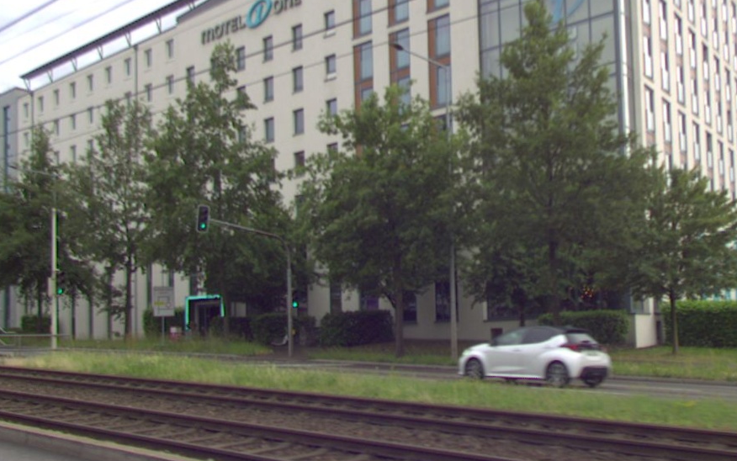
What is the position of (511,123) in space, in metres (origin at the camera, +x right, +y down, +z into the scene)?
(4.80, -3.47, 28.21)

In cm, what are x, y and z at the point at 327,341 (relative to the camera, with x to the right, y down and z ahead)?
(-211, 570, 4392)

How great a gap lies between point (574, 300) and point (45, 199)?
1214 inches

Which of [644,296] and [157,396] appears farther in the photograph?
[644,296]

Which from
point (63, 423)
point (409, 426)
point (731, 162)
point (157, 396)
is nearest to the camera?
point (409, 426)

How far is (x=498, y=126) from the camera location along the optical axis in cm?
2700

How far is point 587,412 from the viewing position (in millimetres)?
12339

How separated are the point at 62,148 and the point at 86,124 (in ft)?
12.8

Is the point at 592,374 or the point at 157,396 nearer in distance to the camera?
the point at 157,396

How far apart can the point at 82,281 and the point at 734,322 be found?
4060 centimetres

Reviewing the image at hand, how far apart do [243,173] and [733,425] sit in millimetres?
32326

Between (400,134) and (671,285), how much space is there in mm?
12293

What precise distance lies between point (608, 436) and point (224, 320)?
42923 mm

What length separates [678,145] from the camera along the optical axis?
45.2 metres

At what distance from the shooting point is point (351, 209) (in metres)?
32.2

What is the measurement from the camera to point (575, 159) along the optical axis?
2597 cm

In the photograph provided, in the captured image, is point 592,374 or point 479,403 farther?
point 592,374

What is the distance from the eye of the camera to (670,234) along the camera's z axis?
108 ft

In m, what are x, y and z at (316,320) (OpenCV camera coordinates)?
(-3.10, 5.36, 51.47)

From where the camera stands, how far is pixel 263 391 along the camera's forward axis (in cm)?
1725

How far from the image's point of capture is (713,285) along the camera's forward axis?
99.0ft

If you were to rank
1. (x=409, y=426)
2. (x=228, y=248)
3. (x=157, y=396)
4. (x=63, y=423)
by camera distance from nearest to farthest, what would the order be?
(x=409, y=426) → (x=63, y=423) → (x=157, y=396) → (x=228, y=248)

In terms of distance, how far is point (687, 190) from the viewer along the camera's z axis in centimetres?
3307
